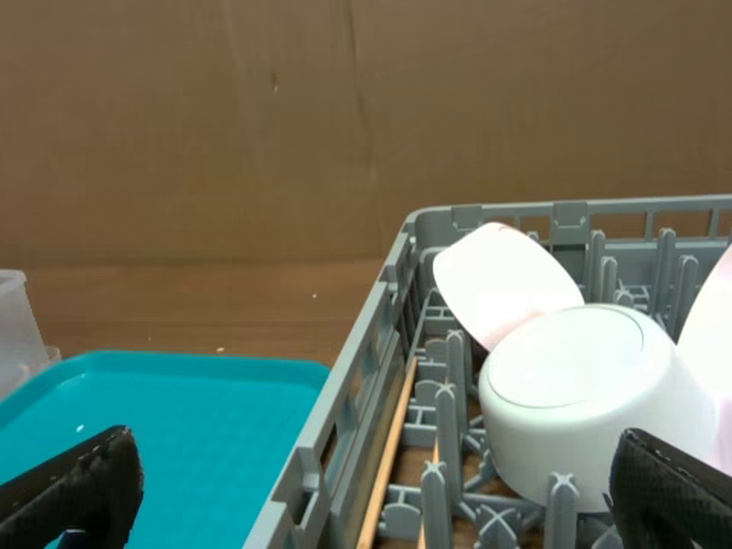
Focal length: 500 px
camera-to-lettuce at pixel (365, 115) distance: Not in this picture
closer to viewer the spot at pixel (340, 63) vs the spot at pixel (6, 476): The spot at pixel (6, 476)
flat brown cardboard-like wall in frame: Yes
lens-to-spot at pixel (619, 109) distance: 50.5 cm
